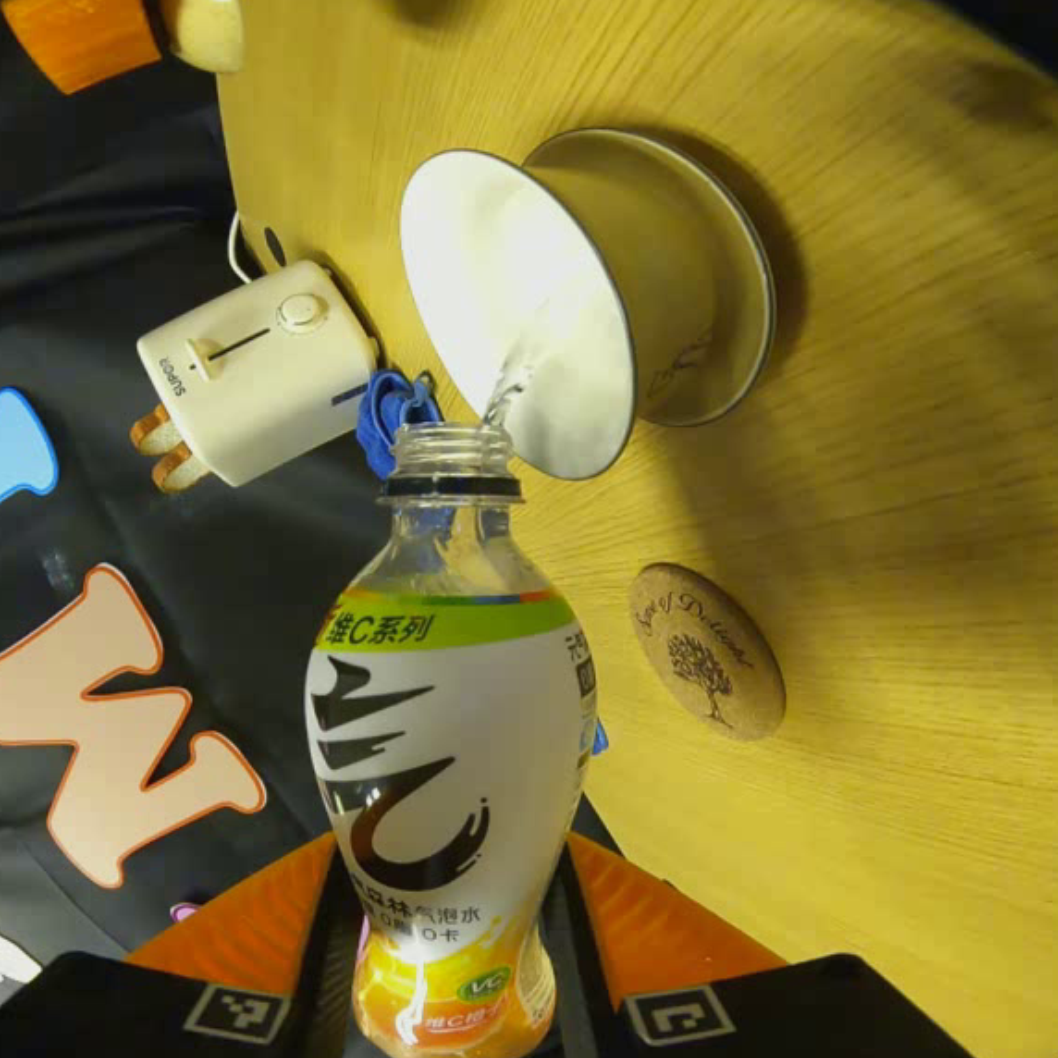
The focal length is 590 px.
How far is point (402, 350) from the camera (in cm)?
36.6
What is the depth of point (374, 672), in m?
0.10
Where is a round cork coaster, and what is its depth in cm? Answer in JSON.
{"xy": [720, 629], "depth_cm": 19.8}
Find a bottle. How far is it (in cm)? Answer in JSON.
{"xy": [448, 676], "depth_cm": 9.2}
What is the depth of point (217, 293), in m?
0.58
